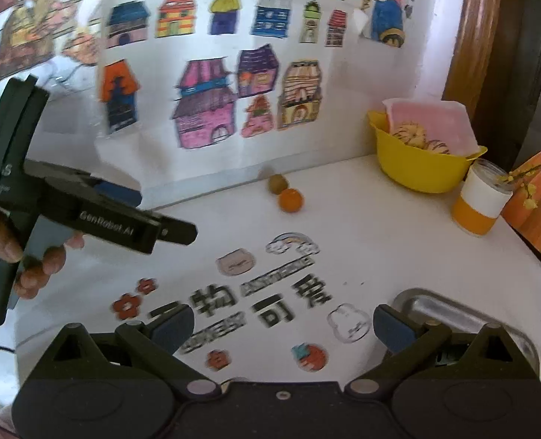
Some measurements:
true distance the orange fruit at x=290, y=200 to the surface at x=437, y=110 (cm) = 31.5
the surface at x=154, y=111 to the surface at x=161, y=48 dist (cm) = 7.4
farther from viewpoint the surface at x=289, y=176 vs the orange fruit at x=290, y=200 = surface at x=289, y=176
